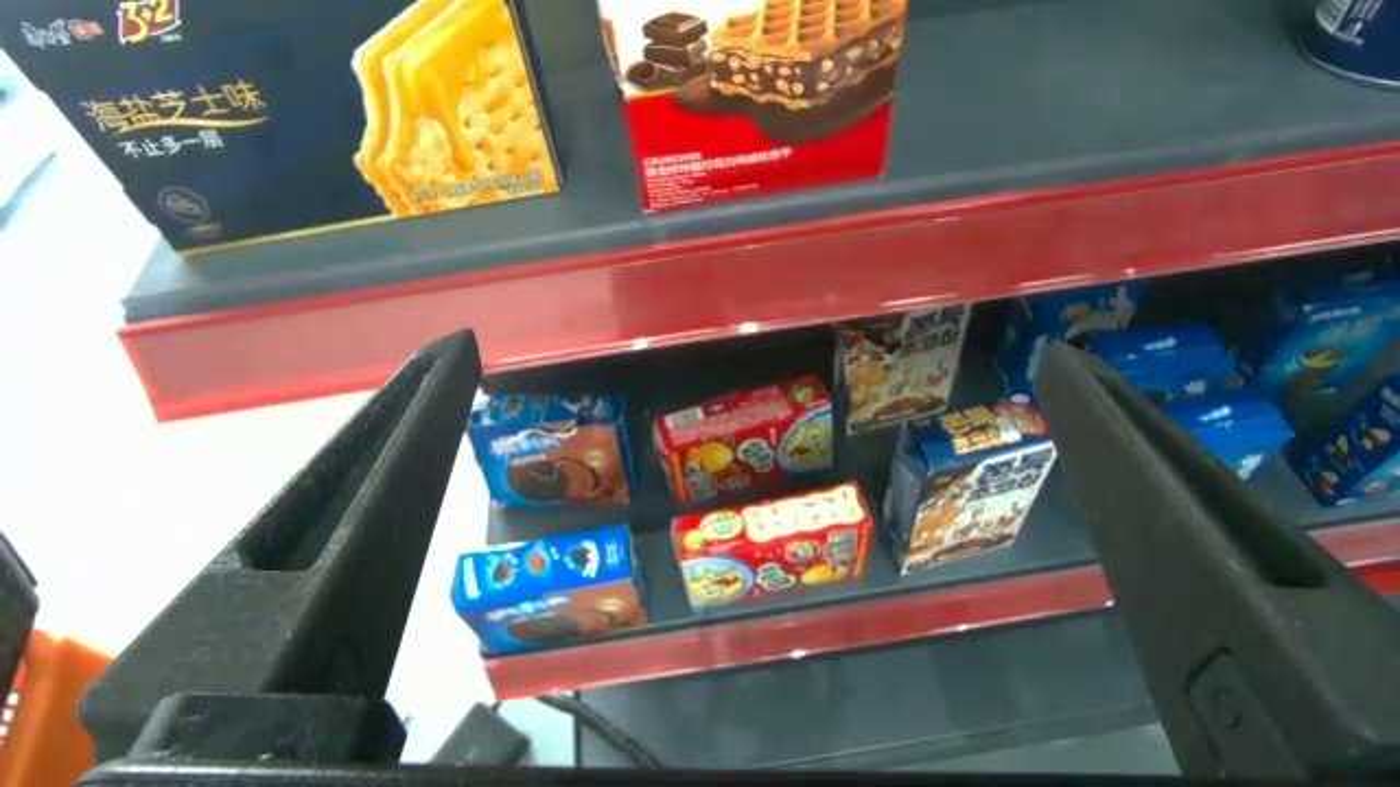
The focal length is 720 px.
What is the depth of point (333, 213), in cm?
27.0
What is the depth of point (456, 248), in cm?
26.4
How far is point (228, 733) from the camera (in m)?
0.062
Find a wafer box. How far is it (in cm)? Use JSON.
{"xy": [753, 88], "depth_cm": 23.7}
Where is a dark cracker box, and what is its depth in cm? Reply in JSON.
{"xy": [329, 110], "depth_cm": 24.2}
